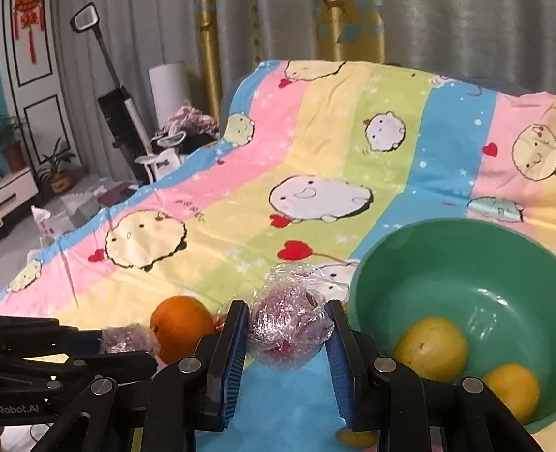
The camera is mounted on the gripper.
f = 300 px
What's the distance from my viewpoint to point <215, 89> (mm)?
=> 1123 millimetres
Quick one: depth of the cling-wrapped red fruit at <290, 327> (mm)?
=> 104 millimetres
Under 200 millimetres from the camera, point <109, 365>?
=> yes
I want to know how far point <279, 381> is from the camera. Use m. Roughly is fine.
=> 0.22 metres
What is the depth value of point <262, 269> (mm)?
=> 344 millimetres
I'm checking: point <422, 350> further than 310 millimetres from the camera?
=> no
